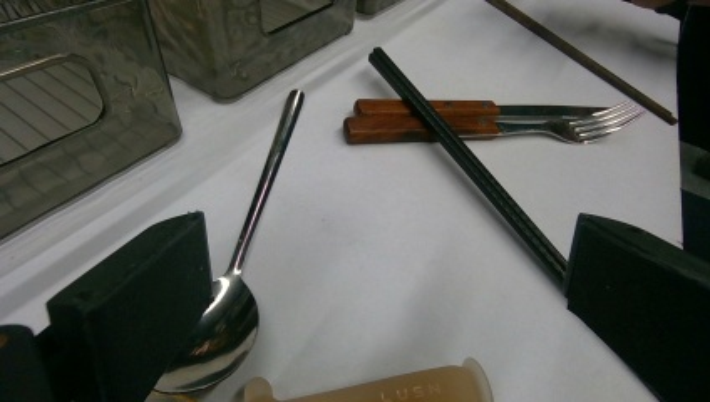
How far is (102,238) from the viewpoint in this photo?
0.15 metres

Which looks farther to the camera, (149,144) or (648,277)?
(149,144)

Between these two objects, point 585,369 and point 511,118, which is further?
point 511,118

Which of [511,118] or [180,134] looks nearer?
[180,134]

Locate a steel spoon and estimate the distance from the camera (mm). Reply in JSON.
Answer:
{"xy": [252, 218], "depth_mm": 170}

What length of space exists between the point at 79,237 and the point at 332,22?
21.8 centimetres

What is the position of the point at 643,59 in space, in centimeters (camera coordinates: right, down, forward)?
(28.0, -13.7, 35.0)

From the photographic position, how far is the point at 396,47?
0.30 m

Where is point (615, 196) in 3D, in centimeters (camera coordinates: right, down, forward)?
(15.4, -0.3, 21.4)

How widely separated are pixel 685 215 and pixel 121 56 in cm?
30.7

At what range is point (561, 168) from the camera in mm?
225

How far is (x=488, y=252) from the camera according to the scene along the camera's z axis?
0.576ft

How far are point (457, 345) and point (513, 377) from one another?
0.02 m

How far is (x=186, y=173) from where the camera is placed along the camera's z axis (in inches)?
7.23

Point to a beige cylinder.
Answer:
(369, 391)

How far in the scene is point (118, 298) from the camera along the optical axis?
0.06m

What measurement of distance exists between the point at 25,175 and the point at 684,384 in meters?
0.20

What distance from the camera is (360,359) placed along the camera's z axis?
0.14 meters

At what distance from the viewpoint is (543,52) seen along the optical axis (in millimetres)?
333
